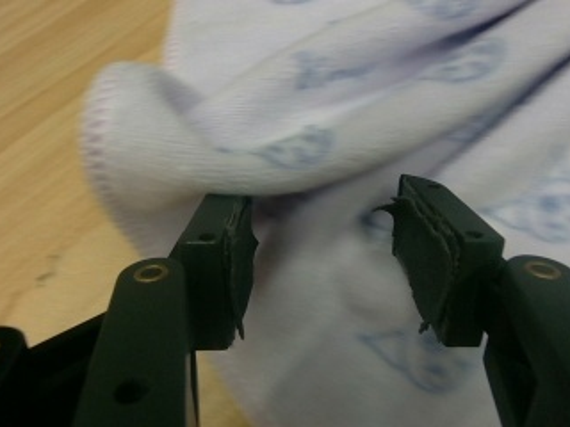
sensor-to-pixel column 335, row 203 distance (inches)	4.0
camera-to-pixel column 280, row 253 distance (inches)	3.9
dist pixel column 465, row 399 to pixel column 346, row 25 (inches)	4.3
